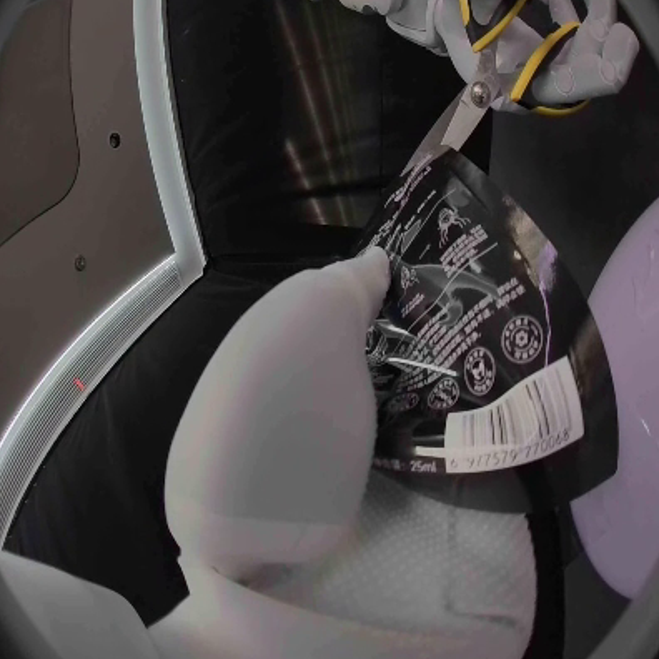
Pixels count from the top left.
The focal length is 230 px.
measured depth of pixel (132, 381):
861 millimetres
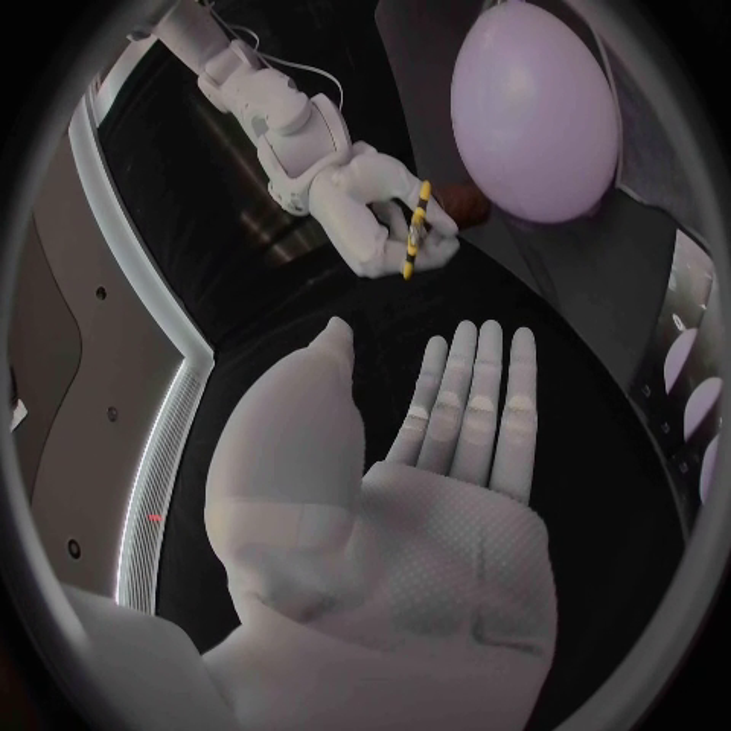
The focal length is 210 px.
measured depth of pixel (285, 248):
1178 millimetres
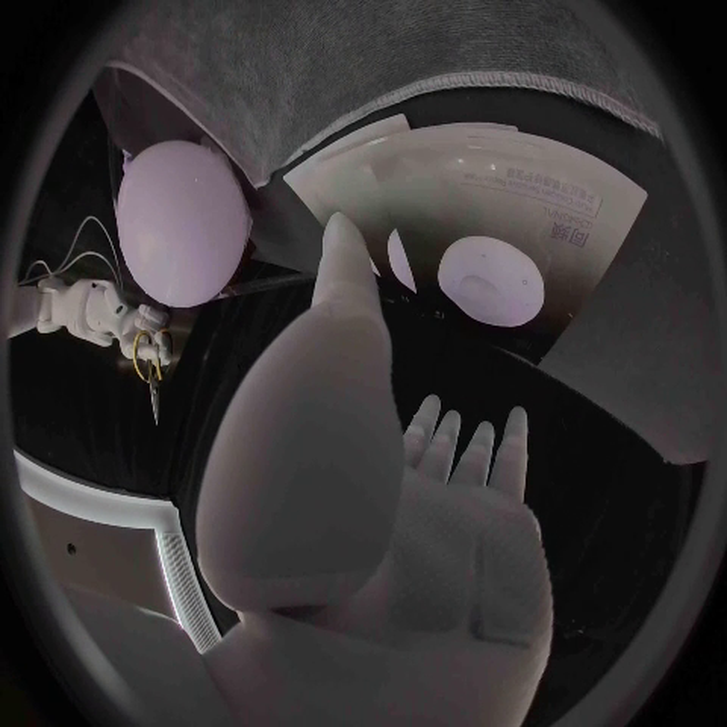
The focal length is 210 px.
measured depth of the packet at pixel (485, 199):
91 millimetres
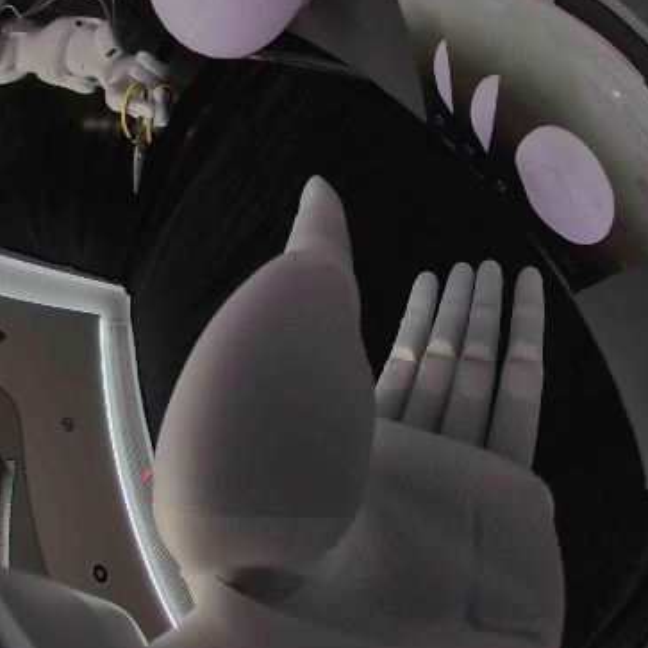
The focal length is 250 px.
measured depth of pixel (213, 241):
981 millimetres
